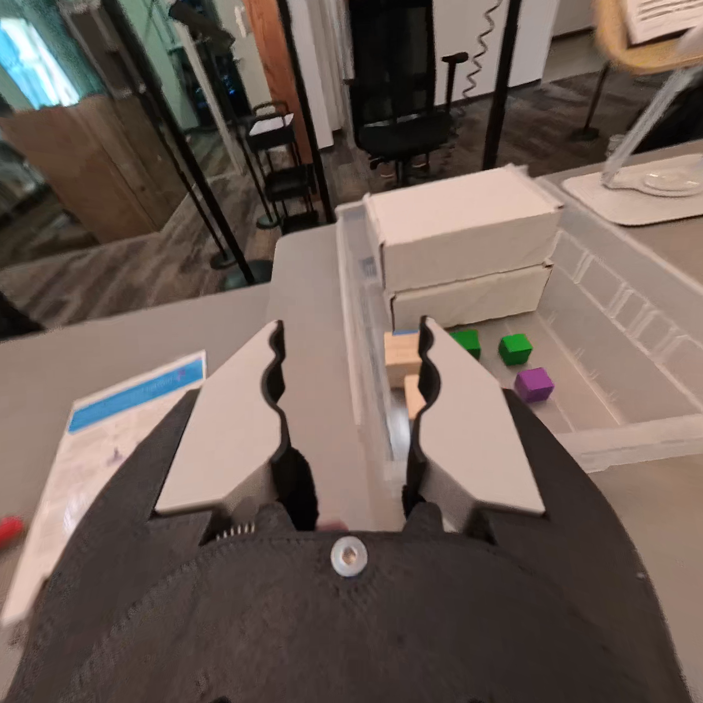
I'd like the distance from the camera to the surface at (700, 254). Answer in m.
approx. 0.328 meters
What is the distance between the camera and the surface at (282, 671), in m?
approx. 0.038 meters
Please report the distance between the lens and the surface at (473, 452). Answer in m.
approx. 0.071 meters
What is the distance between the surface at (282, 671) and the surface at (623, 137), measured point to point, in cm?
approx. 317.8 centimeters
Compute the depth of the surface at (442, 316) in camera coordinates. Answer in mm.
approx. 312 millimeters
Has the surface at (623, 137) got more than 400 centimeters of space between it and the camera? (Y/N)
N
